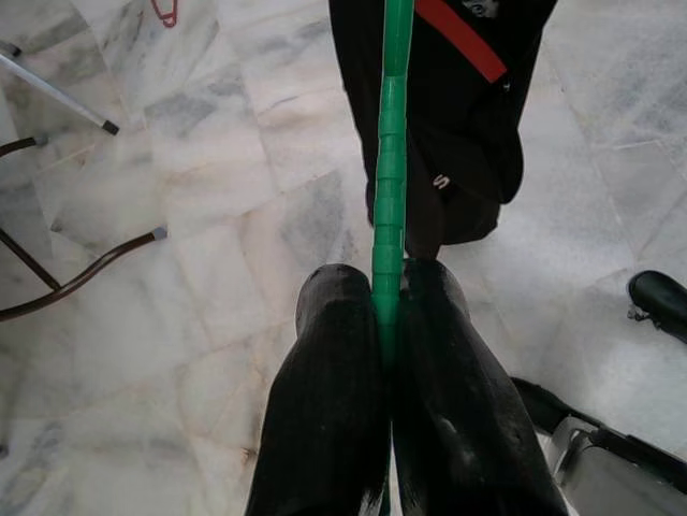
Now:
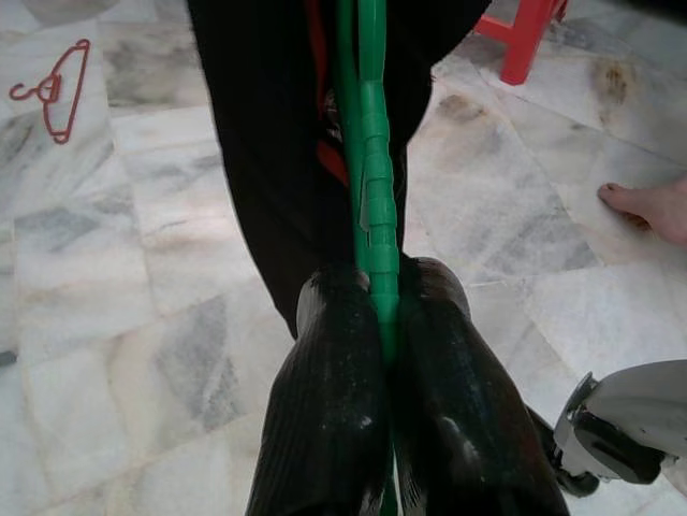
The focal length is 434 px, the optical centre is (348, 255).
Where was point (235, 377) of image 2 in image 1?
[356, 249]
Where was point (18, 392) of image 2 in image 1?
[173, 262]
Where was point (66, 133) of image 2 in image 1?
[173, 15]
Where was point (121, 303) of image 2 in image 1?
[245, 182]
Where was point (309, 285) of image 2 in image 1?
on the gripper
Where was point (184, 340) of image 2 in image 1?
[305, 215]
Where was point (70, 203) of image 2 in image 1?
[187, 88]
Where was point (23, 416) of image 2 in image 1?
[180, 281]
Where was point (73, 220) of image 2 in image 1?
[193, 105]
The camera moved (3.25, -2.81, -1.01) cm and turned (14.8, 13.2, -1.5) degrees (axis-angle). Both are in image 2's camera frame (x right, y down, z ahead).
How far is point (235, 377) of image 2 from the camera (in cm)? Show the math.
Same point in image 1: (356, 249)
Lens distortion: small
Without the rotation = (356, 249) rotated by (-14.8, -13.2, 1.5) degrees = (251, 364)
Parallax in x = 251 − 235 = 16 px
Pixels from centre = 251 − 348 = -97 px
Depth = (focal length × move right − pixels from centre × move ahead) ÷ parallax = (434 × 3.25 − (-97) × (-1.01)) ÷ 16 = (1410.5 − 97.97) ÷ 16 = 1312.53 ÷ 16 = 82.0 cm
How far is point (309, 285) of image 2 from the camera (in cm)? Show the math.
Same point in image 1: it moves with the camera, so can't triangulate
Depth ≈ 8.2 cm
